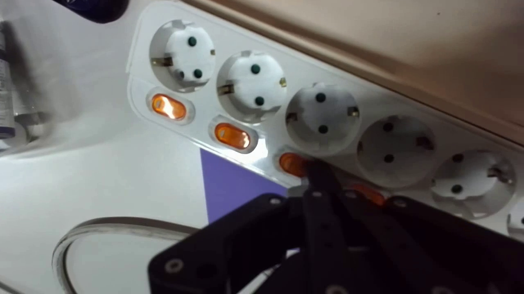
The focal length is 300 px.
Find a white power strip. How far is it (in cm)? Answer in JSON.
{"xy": [264, 99], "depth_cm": 18.1}
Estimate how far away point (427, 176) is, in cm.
16.1
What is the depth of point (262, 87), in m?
0.179
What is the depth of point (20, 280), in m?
0.300
